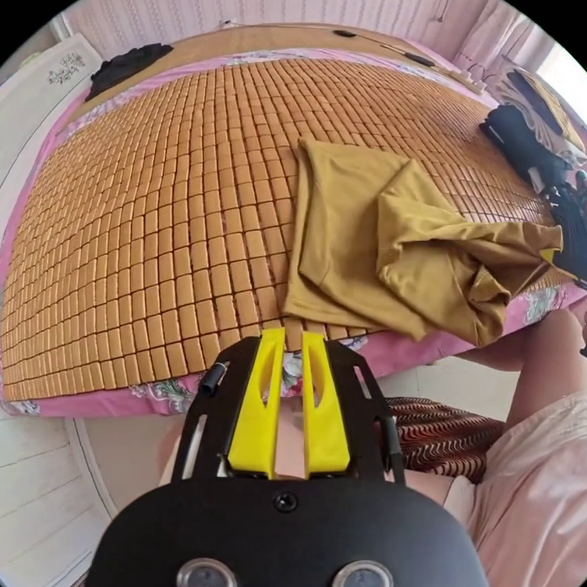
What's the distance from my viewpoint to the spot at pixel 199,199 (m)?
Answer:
0.320 meters
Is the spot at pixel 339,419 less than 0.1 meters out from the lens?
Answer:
Yes
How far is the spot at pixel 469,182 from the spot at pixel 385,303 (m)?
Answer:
0.395 meters
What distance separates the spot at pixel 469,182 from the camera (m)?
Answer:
0.370 meters
